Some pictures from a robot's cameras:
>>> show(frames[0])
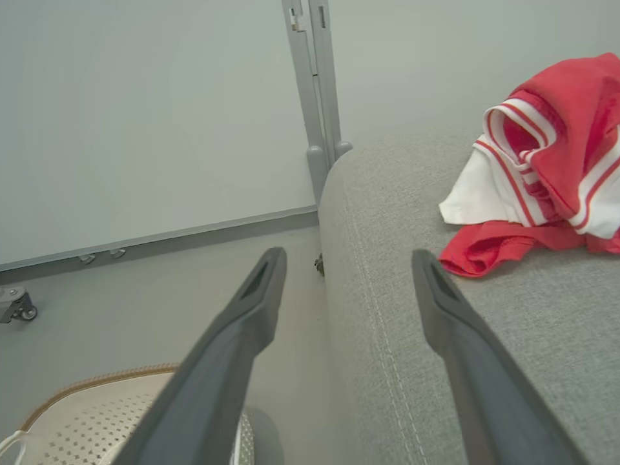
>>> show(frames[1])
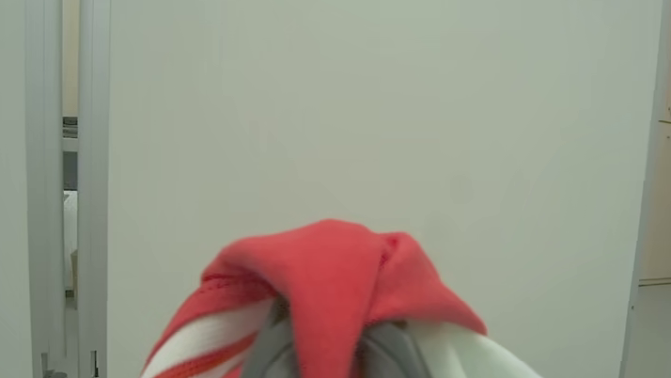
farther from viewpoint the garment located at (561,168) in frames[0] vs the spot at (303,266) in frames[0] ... The spot at (303,266) in frames[0]
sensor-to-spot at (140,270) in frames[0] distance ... 86cm
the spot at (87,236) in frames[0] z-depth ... 82cm
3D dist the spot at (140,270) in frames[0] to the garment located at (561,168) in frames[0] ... 91cm
